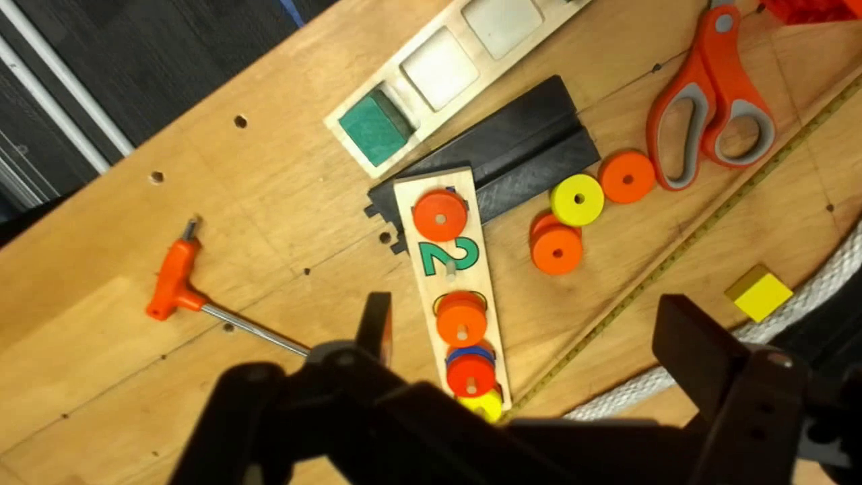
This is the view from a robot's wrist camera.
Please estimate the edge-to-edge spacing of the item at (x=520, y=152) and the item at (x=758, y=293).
0.152 m.
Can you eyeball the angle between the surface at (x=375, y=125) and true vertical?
89 deg.
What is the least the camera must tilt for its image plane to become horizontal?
22 deg.
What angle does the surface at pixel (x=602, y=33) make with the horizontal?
0 deg.
